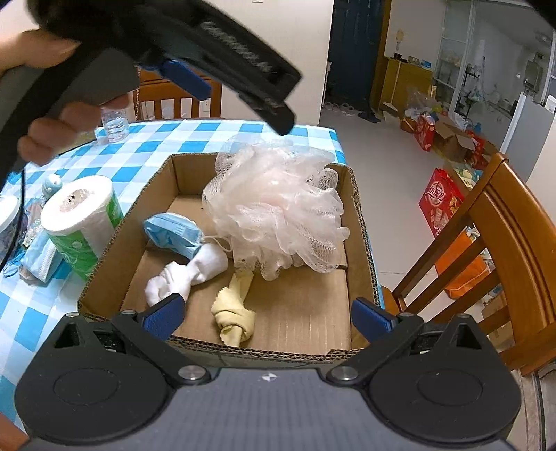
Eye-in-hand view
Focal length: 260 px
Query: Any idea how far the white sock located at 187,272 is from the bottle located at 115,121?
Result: Roughly 520 millimeters
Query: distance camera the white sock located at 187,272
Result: Roughly 247 millimeters
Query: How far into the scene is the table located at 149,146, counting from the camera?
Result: Roughly 523 millimeters
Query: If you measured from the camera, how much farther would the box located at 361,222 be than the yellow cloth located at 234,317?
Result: Roughly 39 millimeters
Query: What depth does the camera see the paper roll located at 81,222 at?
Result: Roughly 213 millimeters
